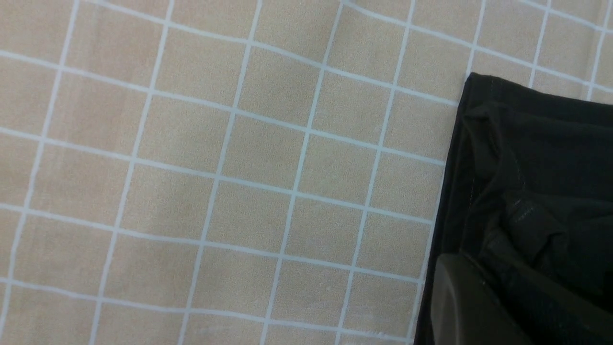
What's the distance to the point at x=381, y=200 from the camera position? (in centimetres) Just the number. 28.1
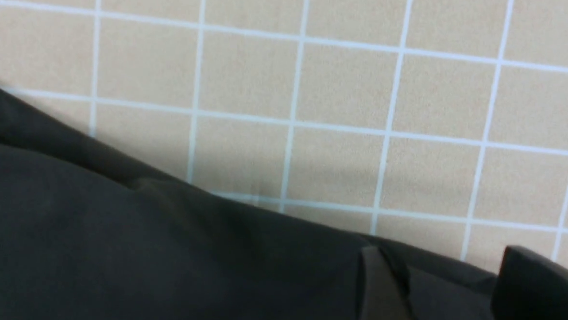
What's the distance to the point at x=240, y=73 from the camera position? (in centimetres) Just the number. 21.2
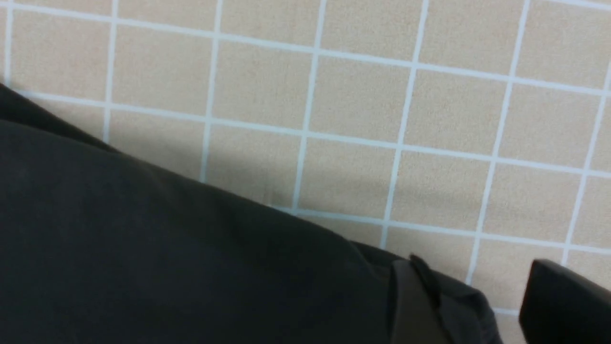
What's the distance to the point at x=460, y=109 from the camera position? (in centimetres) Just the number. 21.4
